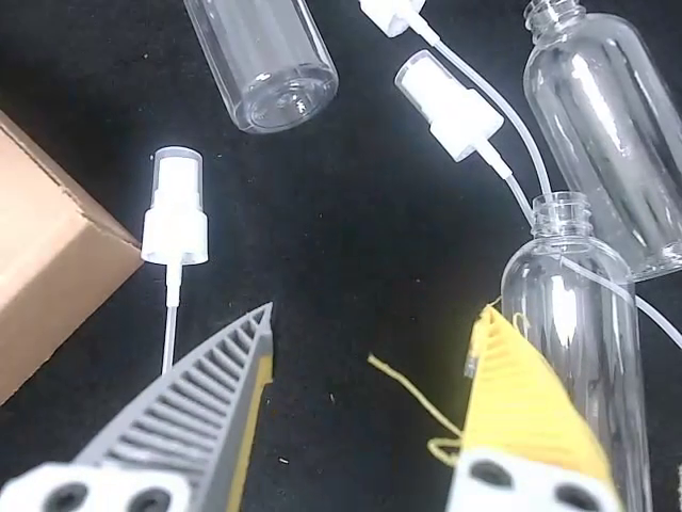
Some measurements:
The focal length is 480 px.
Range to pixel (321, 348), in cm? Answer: 19.3 centimetres
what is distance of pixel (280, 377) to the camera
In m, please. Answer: 0.191 metres
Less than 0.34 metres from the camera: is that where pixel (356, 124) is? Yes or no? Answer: yes
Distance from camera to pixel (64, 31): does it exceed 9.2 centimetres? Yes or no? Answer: yes
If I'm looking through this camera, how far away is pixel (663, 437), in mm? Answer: 184 millimetres
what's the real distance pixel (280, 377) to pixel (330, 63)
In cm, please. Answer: 12.7 centimetres
